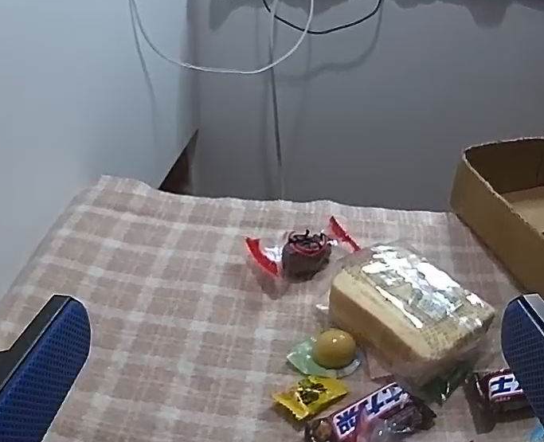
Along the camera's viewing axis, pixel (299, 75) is eighty centimetres out.
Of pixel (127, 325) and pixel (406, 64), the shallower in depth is pixel (127, 325).
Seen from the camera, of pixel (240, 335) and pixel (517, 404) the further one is pixel (240, 335).
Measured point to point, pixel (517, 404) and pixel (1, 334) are thirty-six centimetres apart.
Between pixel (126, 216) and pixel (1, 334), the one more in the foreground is pixel (1, 334).
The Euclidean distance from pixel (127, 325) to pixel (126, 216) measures thirteen centimetres.
